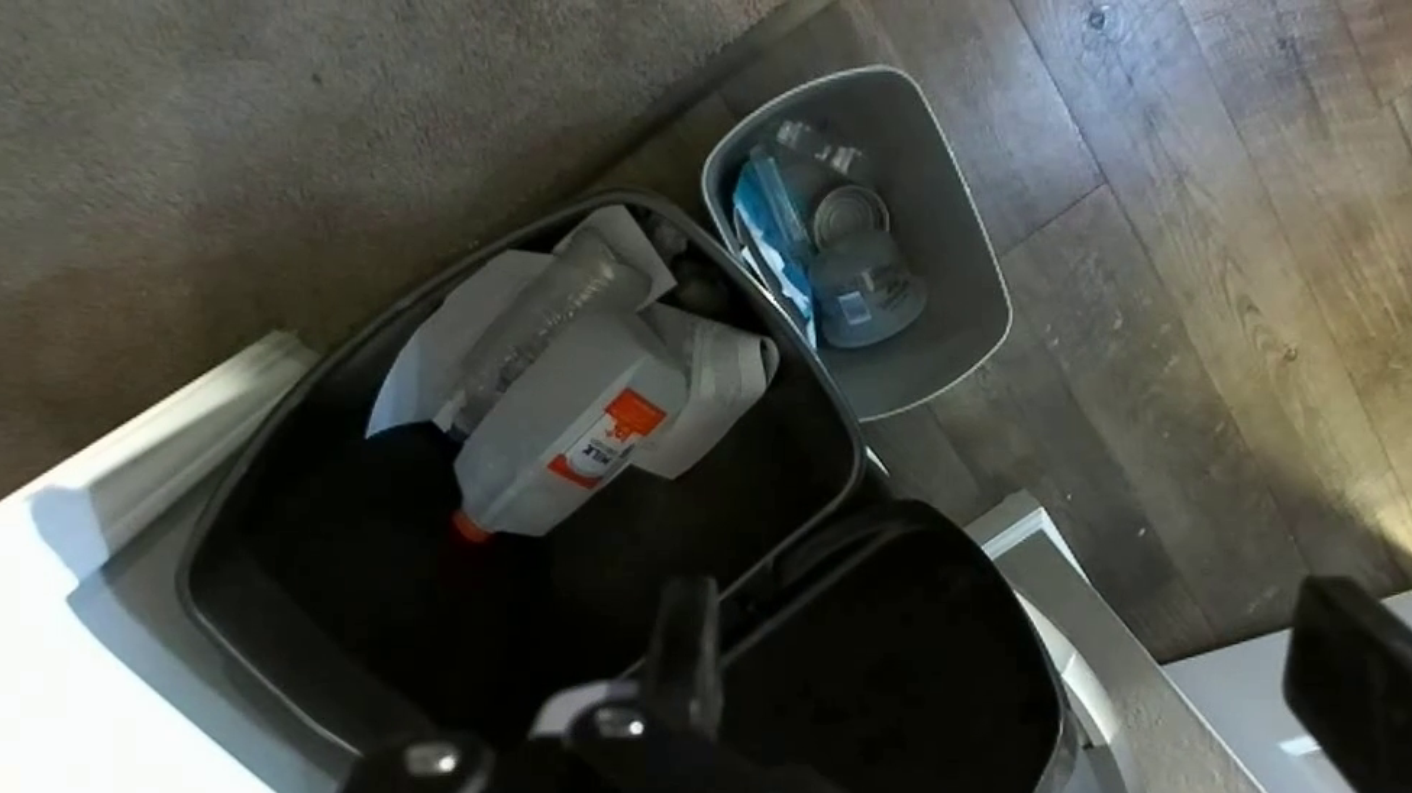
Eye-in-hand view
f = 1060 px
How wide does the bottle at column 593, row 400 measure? 119 mm
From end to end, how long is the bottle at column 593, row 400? 262 mm
